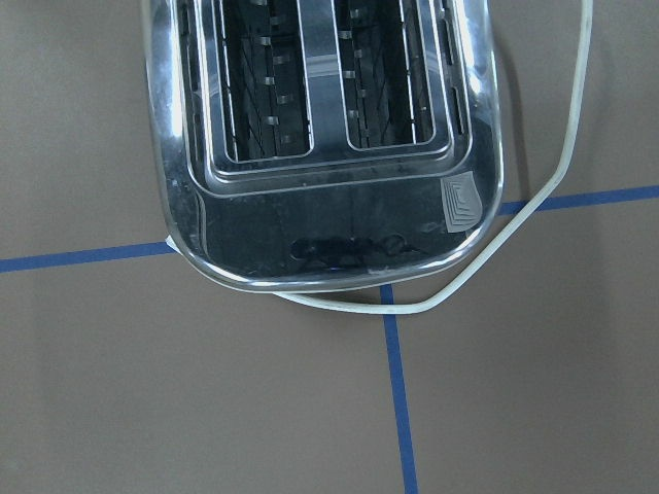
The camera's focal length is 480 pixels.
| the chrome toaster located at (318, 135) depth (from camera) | 8.1 inches |
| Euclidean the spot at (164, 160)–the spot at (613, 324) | 14.1 inches |
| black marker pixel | Not in the image |
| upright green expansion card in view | N |
